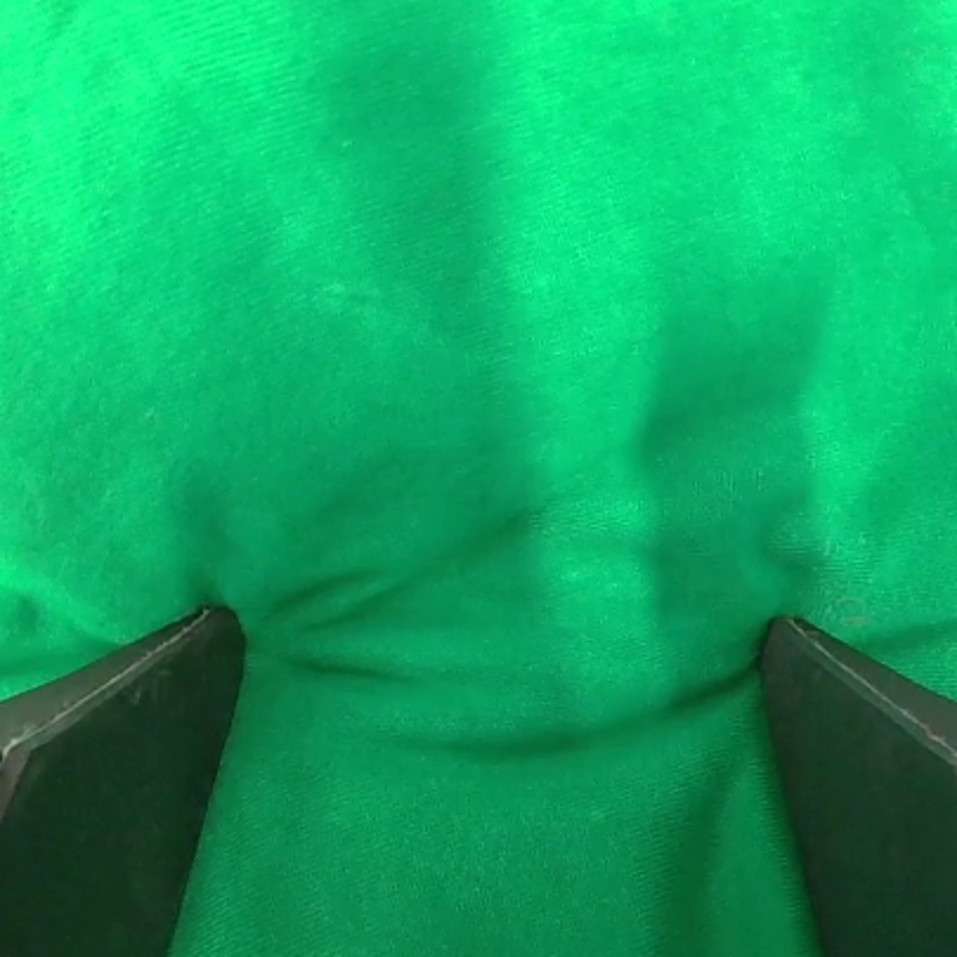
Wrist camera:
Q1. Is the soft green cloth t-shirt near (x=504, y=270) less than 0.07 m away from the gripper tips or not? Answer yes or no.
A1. yes

